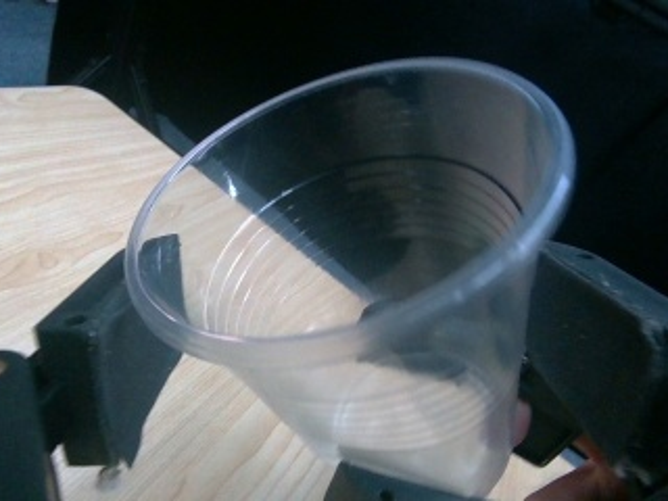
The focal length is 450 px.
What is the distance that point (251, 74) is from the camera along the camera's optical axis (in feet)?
3.684

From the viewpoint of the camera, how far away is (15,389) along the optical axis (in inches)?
2.32

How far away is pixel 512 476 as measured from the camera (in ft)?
1.079

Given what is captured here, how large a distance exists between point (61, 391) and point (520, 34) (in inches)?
39.26

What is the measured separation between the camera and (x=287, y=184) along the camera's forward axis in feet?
0.395

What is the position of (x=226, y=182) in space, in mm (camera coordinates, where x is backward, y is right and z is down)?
(-109, -26, -16)

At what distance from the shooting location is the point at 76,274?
0.272 meters

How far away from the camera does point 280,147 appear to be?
0.113 meters

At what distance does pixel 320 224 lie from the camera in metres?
0.131

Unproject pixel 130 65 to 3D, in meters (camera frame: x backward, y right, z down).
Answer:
(-1.241, -0.574, -0.521)

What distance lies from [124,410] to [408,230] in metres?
0.085

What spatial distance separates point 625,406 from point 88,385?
8.7 cm

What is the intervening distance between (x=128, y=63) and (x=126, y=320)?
1.391 metres

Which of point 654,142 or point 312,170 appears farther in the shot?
point 654,142

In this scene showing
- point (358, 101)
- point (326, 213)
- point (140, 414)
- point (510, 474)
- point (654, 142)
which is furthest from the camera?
point (654, 142)

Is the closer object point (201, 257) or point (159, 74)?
point (201, 257)

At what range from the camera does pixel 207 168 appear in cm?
10.3
